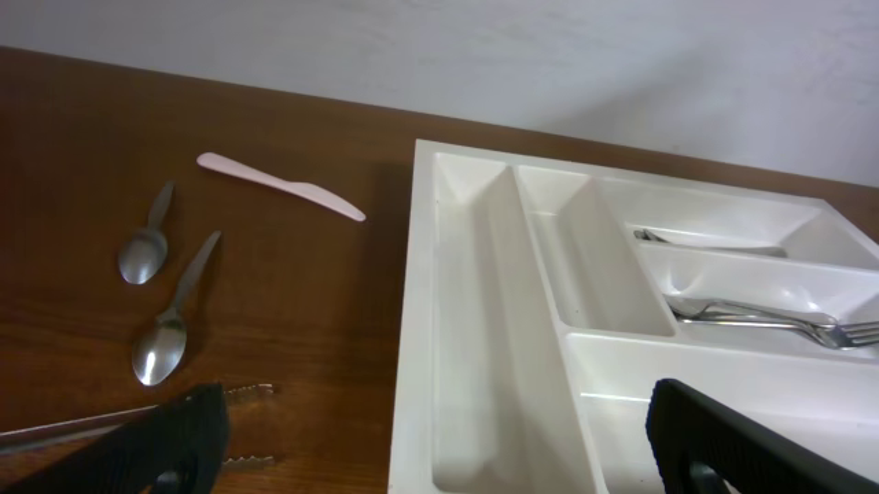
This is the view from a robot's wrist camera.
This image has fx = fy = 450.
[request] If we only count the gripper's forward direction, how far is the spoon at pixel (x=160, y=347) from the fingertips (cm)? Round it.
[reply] 13 centimeters
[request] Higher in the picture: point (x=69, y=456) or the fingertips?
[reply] the fingertips
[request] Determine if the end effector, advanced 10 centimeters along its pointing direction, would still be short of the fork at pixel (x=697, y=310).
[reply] yes
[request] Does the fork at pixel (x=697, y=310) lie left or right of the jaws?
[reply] right
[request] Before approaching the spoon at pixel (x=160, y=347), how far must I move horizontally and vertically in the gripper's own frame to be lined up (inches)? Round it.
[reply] 6 inches left and 4 inches down
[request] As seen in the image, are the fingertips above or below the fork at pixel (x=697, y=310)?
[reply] below
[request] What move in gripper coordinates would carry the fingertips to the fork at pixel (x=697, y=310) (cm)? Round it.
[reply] 21 centimeters right, 13 centimeters down and 23 centimeters forward
